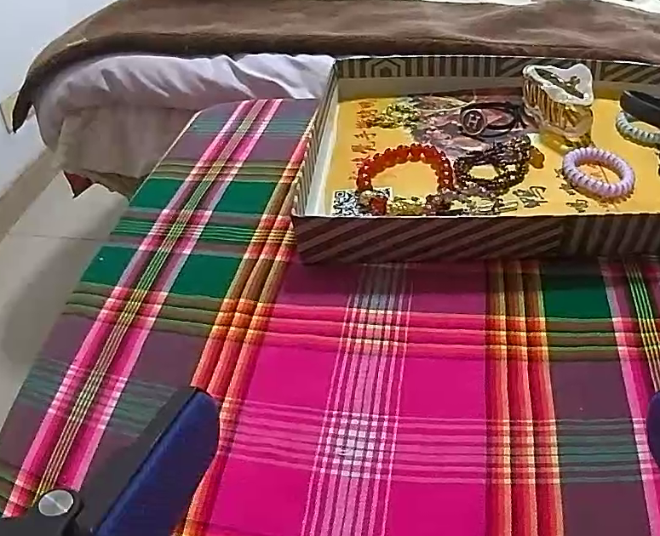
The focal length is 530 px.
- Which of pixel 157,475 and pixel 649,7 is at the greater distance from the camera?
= pixel 649,7
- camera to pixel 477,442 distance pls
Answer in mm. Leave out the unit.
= 207
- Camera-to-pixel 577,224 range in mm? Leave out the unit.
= 257
